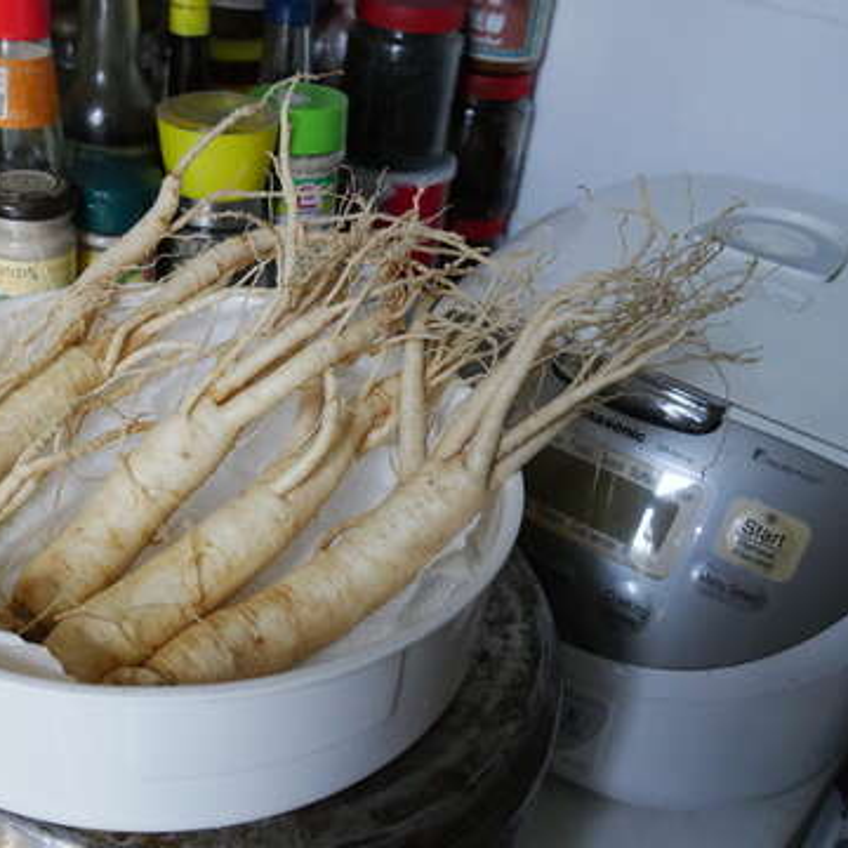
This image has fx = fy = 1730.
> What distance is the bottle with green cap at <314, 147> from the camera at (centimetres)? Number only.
78.4
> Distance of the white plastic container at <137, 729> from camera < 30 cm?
No.
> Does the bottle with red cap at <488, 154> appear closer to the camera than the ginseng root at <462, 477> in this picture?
No.
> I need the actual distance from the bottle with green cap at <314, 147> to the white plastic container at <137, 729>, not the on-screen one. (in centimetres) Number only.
34.9
